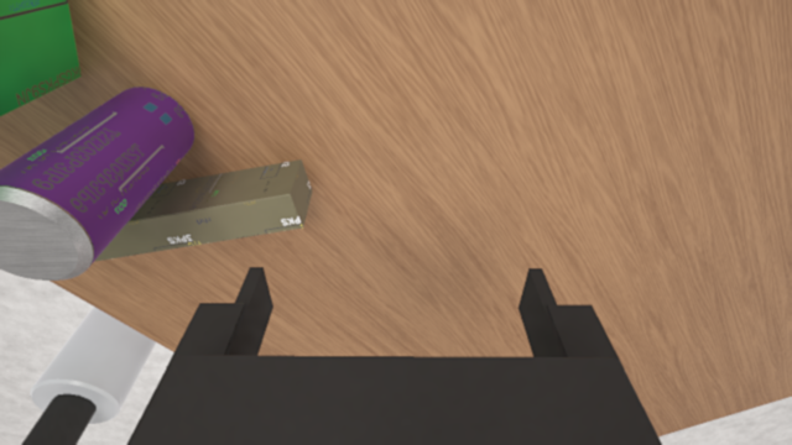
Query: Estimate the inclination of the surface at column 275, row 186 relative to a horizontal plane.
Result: 90°
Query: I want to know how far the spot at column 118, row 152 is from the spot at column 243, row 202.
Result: 7.5 cm
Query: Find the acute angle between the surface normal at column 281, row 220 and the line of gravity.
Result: 0°
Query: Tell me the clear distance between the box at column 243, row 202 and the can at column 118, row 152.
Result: 1.9 cm
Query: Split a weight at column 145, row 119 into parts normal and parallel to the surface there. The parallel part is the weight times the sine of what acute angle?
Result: 90°
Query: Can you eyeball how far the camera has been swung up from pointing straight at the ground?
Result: 36°
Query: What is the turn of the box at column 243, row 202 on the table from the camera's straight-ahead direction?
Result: 83°
